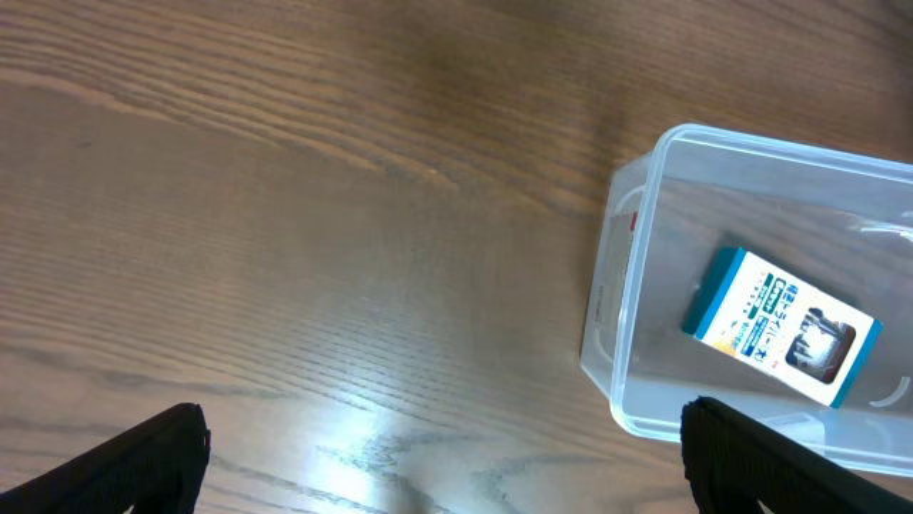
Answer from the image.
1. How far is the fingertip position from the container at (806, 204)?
40.8 centimeters
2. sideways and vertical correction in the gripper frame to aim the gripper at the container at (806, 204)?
right by 28.5 centimeters, down by 5.5 centimeters
